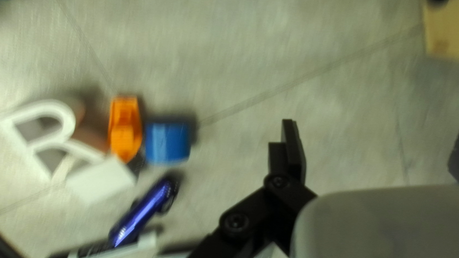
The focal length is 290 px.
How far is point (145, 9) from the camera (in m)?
0.262
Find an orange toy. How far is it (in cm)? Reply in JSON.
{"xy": [126, 128], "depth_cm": 25.9}
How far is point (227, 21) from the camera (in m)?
0.287
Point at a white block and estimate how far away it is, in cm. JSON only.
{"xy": [101, 181], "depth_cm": 27.9}
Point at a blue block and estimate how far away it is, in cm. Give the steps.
Pixel: (167, 144)
Opposite edges: (144, 144), (190, 143)
Apparent size = √((190 - 144)² + (144 - 143)²) = 46 px
Physical size ≈ 4.4 cm
Depth = focal length · physical size / apparent size = 290 · 4.4 / 46 = 27.7 cm
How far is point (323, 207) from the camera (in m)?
0.078
